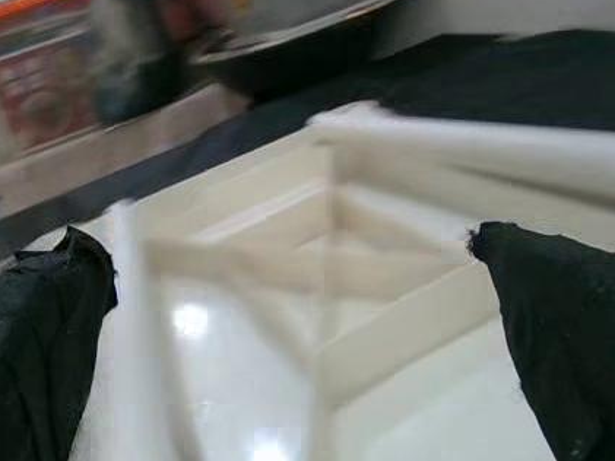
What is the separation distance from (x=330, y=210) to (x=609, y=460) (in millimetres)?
395

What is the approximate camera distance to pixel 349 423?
290 mm

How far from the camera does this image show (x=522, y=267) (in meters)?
0.093

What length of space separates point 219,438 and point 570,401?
232 mm

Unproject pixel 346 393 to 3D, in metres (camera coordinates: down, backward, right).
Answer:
(0.081, -0.307, 0.019)

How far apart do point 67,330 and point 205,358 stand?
28.3 centimetres

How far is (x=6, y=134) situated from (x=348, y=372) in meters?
1.038

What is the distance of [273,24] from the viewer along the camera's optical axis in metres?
0.893

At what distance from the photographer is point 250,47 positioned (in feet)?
3.040

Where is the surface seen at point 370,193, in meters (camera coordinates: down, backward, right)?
(-0.031, -0.503, 0.051)

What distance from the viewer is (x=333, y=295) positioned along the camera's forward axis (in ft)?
1.231

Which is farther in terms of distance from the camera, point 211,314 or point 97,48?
point 97,48

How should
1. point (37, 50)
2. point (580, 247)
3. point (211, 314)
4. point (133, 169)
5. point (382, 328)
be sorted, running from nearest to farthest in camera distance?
point (580, 247) < point (382, 328) < point (211, 314) < point (133, 169) < point (37, 50)

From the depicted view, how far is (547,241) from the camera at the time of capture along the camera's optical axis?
9.0 centimetres

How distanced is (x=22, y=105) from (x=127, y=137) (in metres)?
0.209

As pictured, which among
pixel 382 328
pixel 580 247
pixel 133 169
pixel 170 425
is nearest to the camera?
pixel 580 247

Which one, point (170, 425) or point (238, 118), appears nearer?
point (170, 425)

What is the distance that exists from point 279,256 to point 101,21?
0.894 meters

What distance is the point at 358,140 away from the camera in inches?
20.52

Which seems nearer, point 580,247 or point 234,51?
point 580,247

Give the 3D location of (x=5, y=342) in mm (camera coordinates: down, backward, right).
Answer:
(13, -66, -35)

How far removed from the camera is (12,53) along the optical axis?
3.484ft

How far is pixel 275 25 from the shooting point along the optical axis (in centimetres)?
89.1
